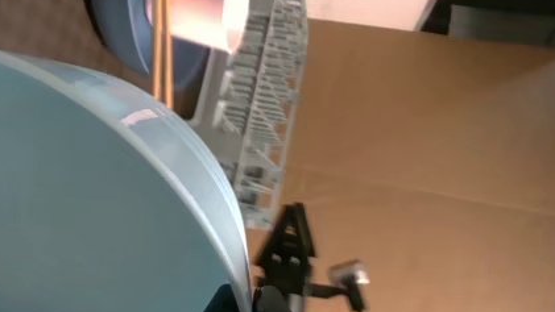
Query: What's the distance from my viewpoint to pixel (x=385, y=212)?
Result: 113.9 cm
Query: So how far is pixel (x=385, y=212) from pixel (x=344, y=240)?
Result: 12.9 cm
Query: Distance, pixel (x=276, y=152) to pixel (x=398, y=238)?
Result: 40.8 cm
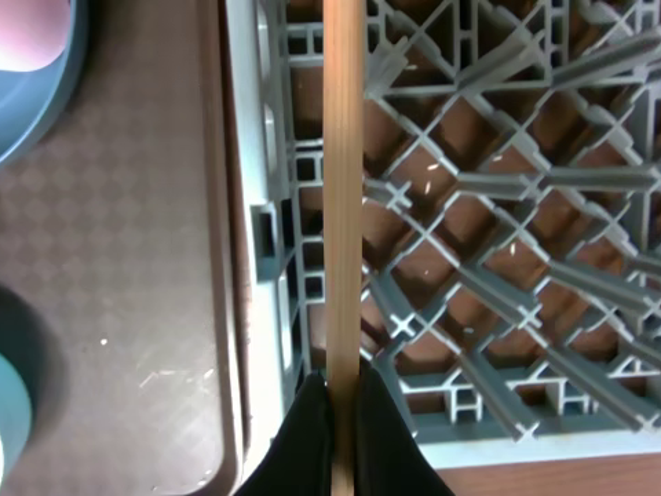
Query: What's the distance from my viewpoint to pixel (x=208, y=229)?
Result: 26.5 cm
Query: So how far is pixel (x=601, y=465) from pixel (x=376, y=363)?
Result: 17.4 cm
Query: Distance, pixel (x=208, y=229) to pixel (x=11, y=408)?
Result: 15.0 cm
